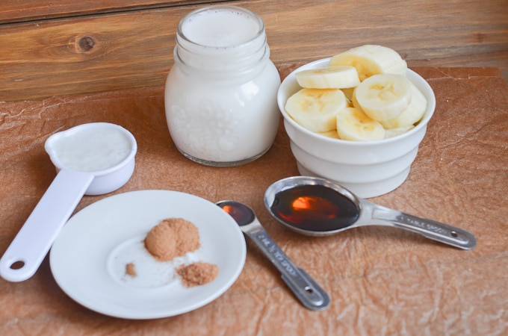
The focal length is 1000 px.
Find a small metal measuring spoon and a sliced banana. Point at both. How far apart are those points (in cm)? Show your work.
Small metal measuring spoon: at (347, 212), depth ≈ 53.9 cm
Sliced banana: at (371, 60), depth ≈ 56.5 cm
Difference across the image ≈ 8.6 cm
Depth difference = 56.5 − 53.9 = 2.6 cm
Straight-line distance = √(difference across the image² + depth difference²) = √(8.6² + 2.6²) = 9.0 cm
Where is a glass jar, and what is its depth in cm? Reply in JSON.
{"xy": [222, 87], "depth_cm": 56.3}
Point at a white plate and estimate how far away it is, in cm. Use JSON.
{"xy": [122, 244], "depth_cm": 52.7}
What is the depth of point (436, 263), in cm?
52.0
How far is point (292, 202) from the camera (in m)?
0.55
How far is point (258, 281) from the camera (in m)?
0.51
